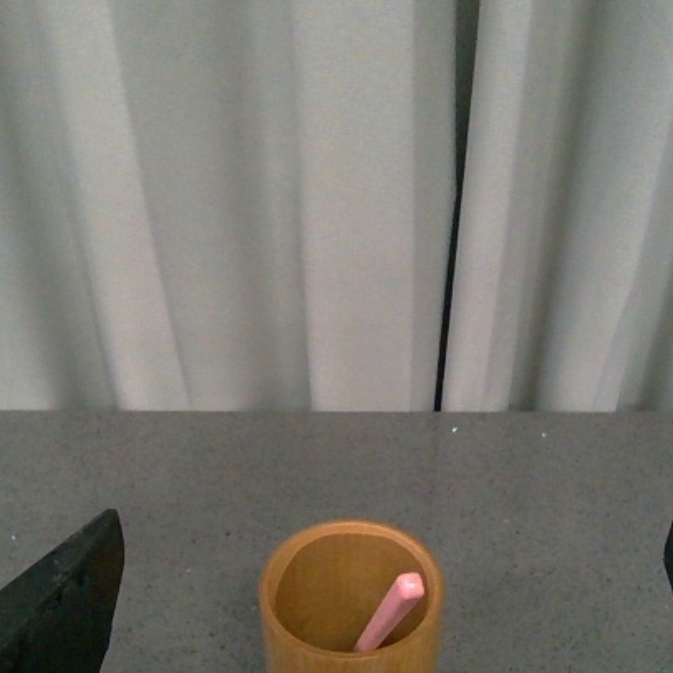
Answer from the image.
In the camera's picture, would you move the gripper up or down to point at the pink chopstick at pixel (x=405, y=592)?
down

You're trying to reach the pink chopstick at pixel (x=405, y=592). Move left or right?
right

How far does the hand need to go straight ahead to be even with the pink chopstick at pixel (x=405, y=592) (cm)? A rough figure will do. Leave out the unit.
6

